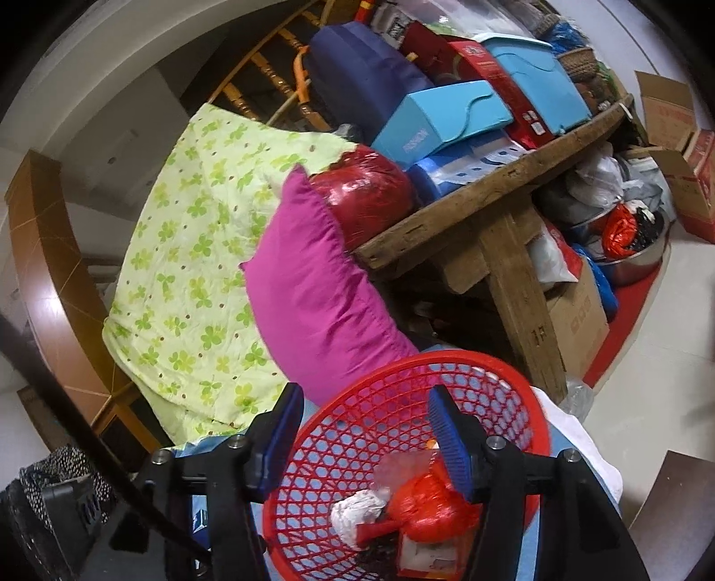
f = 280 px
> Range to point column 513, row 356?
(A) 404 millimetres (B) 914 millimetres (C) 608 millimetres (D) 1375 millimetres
C
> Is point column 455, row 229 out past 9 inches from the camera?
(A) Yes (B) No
A
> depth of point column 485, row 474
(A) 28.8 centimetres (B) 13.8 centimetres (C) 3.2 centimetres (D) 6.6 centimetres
D
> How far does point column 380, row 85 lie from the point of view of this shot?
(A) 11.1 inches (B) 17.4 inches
B
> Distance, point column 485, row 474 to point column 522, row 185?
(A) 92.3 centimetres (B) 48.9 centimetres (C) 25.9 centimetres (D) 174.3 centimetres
B
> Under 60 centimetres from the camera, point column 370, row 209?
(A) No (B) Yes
B
